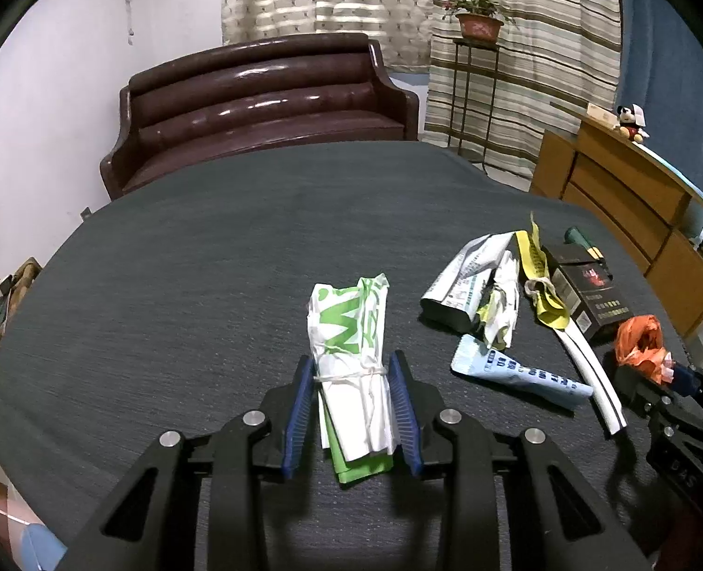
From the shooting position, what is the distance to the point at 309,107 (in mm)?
1572

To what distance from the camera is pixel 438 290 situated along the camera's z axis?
6.27 inches

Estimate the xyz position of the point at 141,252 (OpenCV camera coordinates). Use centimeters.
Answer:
(-21.3, -3.5, 23.2)

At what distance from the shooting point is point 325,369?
0.356 feet

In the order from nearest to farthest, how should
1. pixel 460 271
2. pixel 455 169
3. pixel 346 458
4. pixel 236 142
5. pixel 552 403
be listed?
pixel 346 458 < pixel 552 403 < pixel 460 271 < pixel 455 169 < pixel 236 142

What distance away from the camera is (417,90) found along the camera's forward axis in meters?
1.750

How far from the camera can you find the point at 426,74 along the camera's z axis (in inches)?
65.06

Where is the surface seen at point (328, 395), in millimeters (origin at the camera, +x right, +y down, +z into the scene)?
(-9, 42, 104)

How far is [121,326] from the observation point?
165 millimetres

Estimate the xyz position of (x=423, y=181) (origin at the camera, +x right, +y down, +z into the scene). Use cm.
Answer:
(8.5, -12.4, 31.7)

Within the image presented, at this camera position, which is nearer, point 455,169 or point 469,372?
point 469,372

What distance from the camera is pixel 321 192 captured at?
11.62 inches

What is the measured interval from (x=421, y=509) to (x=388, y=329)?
0.102m

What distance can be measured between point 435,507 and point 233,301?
171 mm

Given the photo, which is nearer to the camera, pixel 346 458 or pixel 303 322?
pixel 346 458

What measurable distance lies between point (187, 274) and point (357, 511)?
0.205m

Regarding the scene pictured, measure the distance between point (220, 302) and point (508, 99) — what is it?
6.915ft

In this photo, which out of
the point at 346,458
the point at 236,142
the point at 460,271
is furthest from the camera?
the point at 236,142

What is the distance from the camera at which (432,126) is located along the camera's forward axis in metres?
1.847

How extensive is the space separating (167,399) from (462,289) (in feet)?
0.609

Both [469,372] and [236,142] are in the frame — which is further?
[236,142]

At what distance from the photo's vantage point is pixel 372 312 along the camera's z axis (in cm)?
11.5

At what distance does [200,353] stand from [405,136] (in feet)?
5.539
